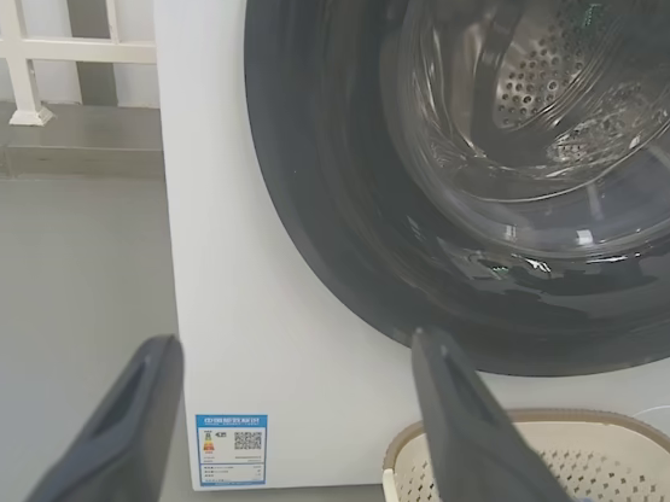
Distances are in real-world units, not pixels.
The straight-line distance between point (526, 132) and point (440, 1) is 13 centimetres.
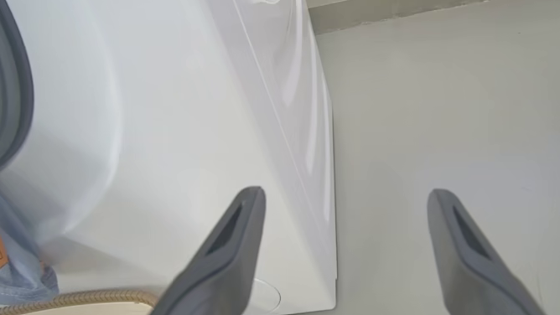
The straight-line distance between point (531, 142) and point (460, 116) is 12 centimetres.
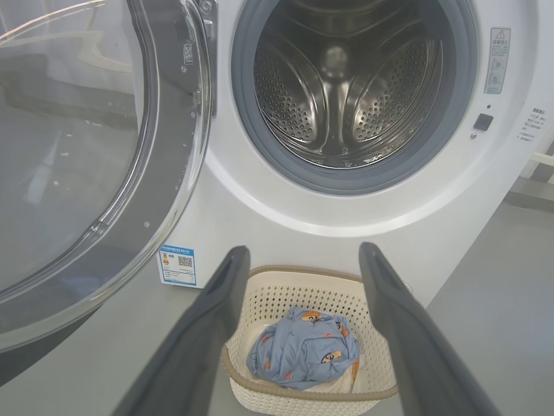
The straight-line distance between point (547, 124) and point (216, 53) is 45 centimetres.
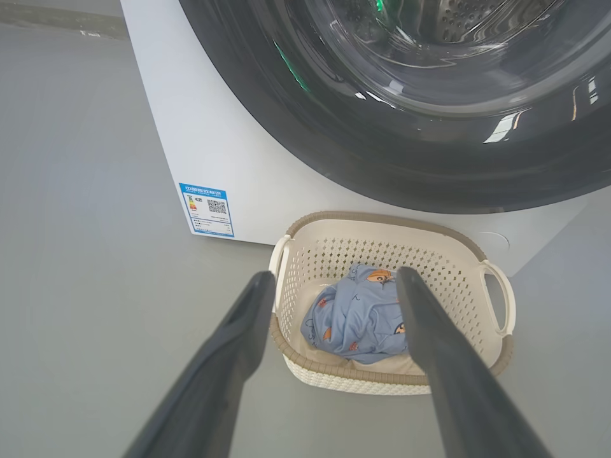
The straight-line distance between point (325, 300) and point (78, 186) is 51 centimetres.
